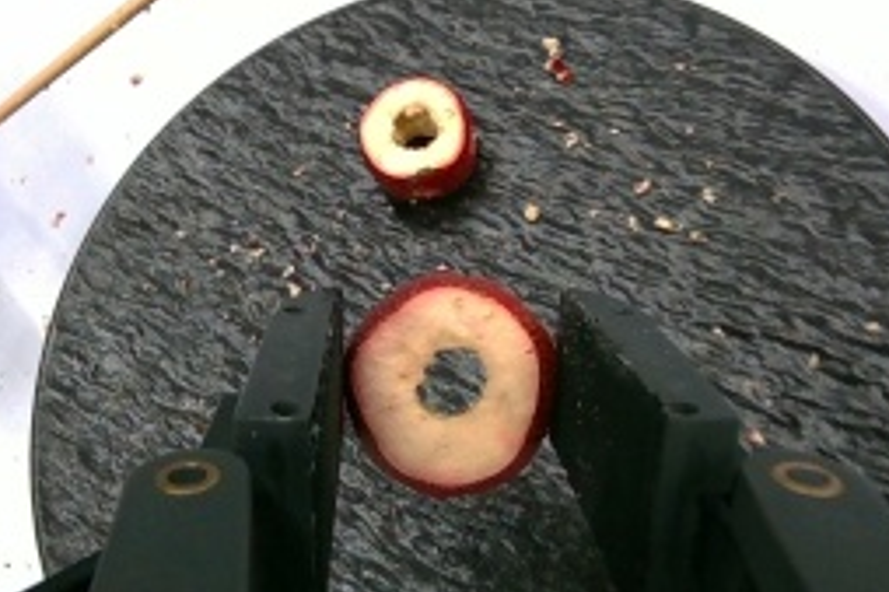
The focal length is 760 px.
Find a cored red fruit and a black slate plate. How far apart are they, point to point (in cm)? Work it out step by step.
Cored red fruit: at (453, 450), depth ≈ 9.8 cm
Black slate plate: at (803, 281), depth ≈ 16.0 cm
Offset across the image ≈ 8.3 cm
Depth offset = 16.0 - 9.8 = 6.2 cm
Total distance = sqrt(offset across the image^2 + depth offset^2) = sqrt(8.3^2 + 6.2^2) = 10.4 cm
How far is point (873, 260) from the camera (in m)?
0.155
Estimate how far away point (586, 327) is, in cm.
9.1
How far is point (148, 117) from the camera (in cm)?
25.1
